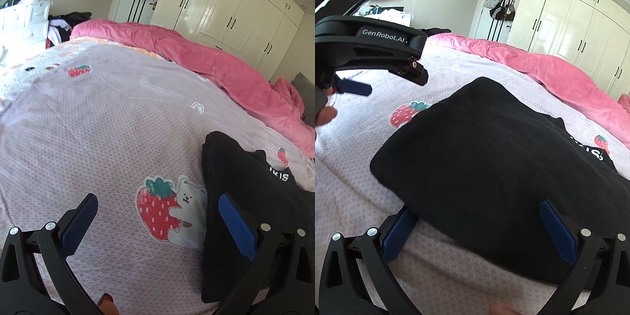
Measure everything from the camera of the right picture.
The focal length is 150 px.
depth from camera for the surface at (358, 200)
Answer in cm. roughly 9.2 centimetres
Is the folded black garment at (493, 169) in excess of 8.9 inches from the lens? nope
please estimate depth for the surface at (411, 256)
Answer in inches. roughly 3.0 inches
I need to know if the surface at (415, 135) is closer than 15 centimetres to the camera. yep
